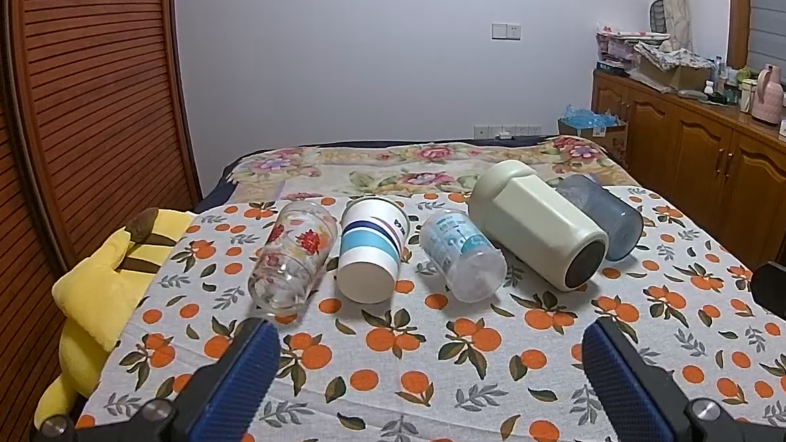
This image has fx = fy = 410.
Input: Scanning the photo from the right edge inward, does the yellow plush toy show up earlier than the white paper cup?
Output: no
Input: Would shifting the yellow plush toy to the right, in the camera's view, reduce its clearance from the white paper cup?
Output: yes
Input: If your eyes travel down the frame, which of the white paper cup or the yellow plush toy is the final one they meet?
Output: the yellow plush toy
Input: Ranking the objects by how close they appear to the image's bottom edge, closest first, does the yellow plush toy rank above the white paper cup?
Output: yes
